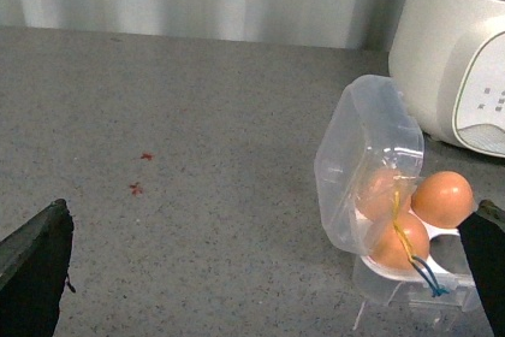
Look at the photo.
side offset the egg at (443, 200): right: 15.3 cm
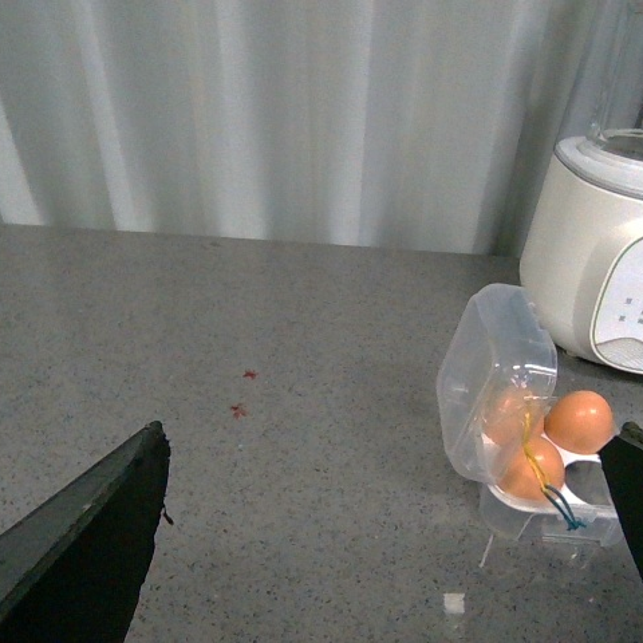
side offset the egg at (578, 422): right: 15.1 cm
